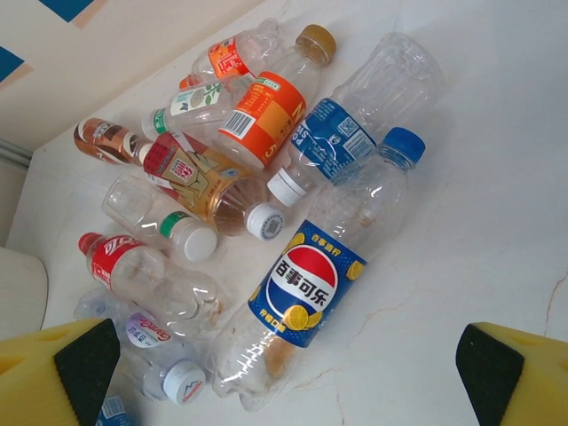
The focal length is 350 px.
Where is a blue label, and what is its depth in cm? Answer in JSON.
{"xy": [314, 272], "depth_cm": 23.8}
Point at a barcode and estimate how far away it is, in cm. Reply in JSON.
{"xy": [237, 124], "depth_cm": 32.3}
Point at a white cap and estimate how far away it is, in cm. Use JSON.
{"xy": [184, 381], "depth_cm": 28.8}
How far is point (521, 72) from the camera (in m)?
0.266
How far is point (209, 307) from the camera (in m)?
0.341
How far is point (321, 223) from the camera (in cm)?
24.5
